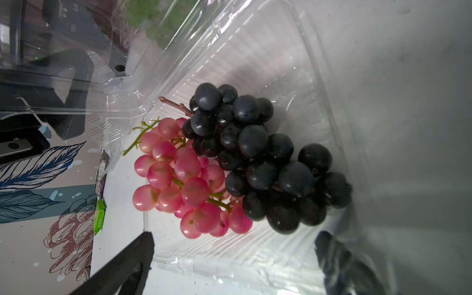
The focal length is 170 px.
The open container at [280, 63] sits 12.4 cm from the gripper's fingertips.
